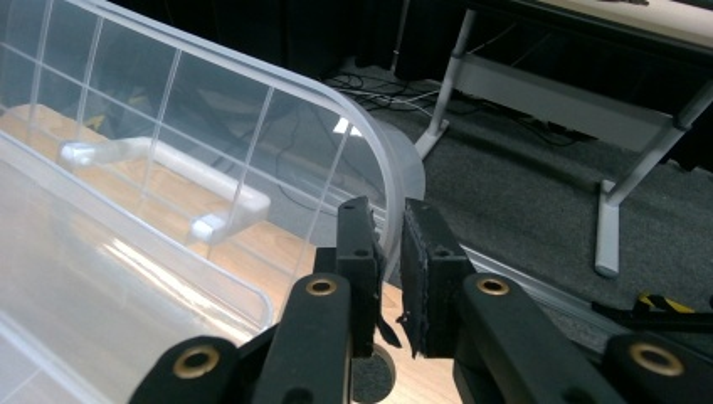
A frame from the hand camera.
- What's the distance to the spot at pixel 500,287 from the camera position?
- 0.07 m
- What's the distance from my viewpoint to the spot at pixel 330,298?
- 0.07 m
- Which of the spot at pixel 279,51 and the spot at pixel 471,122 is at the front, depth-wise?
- The spot at pixel 279,51
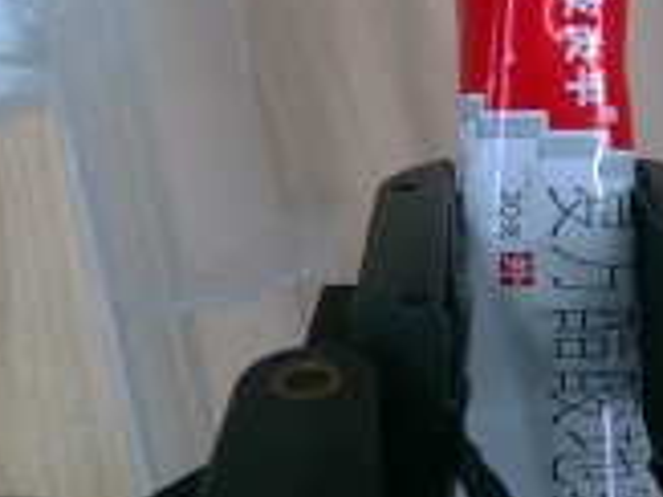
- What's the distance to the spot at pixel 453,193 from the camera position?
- 0.10 m
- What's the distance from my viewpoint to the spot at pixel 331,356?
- 0.08 m
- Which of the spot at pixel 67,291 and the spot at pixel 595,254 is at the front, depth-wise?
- The spot at pixel 595,254
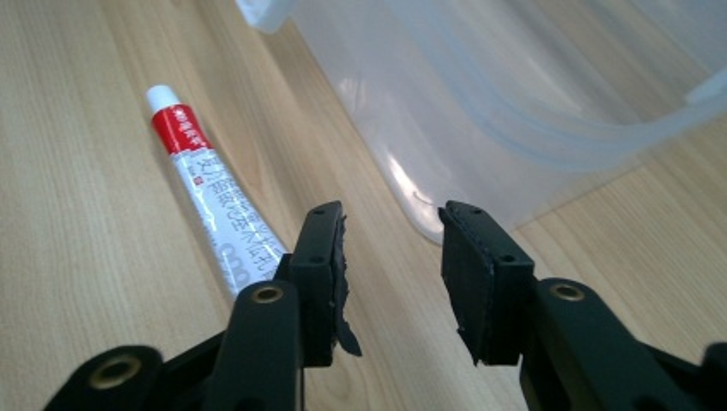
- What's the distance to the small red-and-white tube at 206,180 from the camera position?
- 0.17 m
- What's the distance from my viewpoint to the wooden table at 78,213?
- 0.17 m
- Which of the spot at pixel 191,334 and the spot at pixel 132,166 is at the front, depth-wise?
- The spot at pixel 191,334
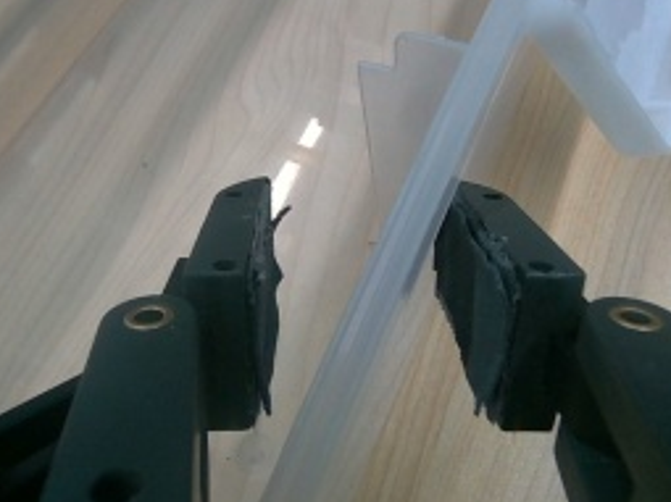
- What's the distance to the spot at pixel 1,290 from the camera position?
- 0.19 m
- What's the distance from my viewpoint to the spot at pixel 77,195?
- 0.20 m
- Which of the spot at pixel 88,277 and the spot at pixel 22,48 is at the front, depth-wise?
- The spot at pixel 88,277
